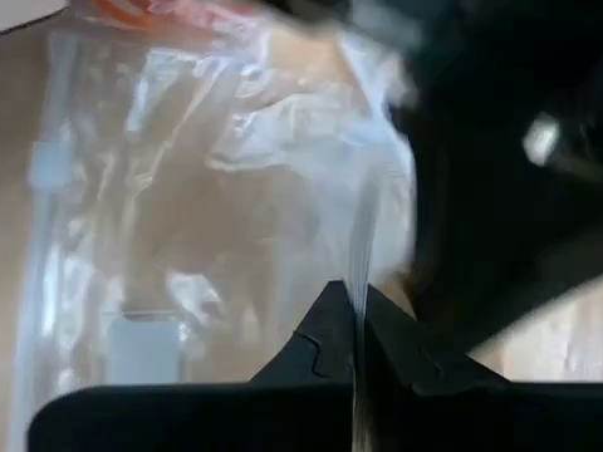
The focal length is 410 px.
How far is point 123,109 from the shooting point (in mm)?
152

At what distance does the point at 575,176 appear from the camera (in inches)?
3.24

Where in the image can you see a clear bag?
(163,226)

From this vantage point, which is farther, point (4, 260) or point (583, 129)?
point (4, 260)

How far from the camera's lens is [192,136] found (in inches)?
6.08

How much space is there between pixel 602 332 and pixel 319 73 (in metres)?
0.204

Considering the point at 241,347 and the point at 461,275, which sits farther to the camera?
the point at 241,347

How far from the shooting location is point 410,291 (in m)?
0.112

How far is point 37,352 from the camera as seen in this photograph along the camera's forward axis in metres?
0.121

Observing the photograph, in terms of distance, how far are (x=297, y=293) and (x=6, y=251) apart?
0.304 ft

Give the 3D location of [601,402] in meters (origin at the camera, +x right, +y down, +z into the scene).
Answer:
(0.026, 0.016, 0.034)

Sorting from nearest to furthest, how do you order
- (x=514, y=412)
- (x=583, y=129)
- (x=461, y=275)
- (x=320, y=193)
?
1. (x=514, y=412)
2. (x=583, y=129)
3. (x=461, y=275)
4. (x=320, y=193)

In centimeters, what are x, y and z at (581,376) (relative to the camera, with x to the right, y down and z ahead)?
(14.1, 7.6, 19.8)

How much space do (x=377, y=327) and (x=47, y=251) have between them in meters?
0.110

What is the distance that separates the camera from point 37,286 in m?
0.127

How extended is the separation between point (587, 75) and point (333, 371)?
0.072 metres

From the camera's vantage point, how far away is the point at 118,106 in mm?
152

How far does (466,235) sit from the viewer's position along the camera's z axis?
0.325 ft
